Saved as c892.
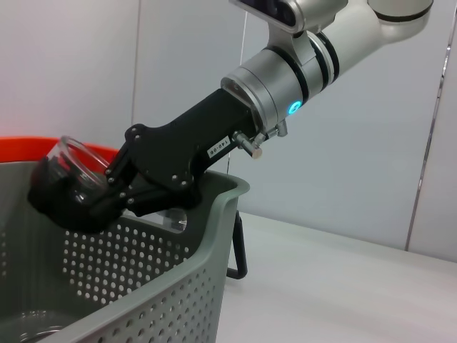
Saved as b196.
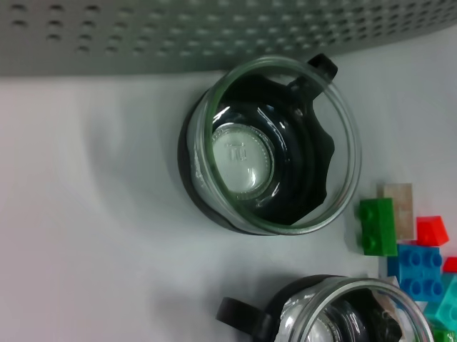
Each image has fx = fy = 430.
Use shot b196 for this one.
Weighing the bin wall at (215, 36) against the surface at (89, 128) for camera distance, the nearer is the bin wall at (215, 36).
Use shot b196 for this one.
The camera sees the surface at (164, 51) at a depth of 171 millimetres.
